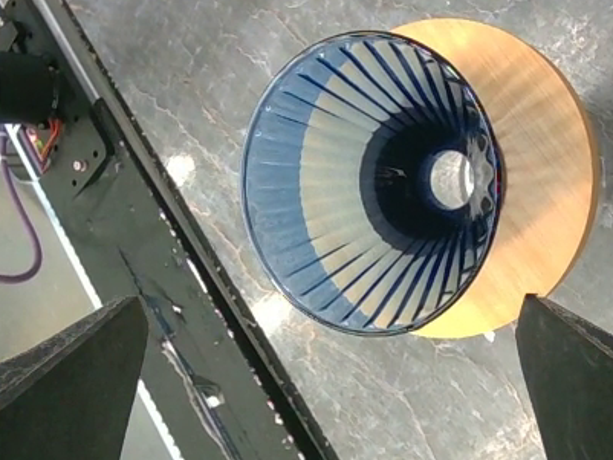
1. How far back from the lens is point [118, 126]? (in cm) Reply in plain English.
The camera sees point [118, 126] at a depth of 57.0 centimetres.
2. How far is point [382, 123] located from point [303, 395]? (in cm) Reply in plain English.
From point [382, 123] to point [303, 395] it is 27.9 centimetres.
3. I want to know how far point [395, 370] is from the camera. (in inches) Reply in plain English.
The camera is separated from point [395, 370] by 17.0 inches.
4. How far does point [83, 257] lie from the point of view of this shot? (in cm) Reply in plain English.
From the viewpoint of this photo, point [83, 257] is 60.9 centimetres away.
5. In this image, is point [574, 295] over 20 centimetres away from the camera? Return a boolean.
true
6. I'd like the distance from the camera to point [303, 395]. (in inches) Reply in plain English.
From the lens, point [303, 395] is about 18.8 inches away.
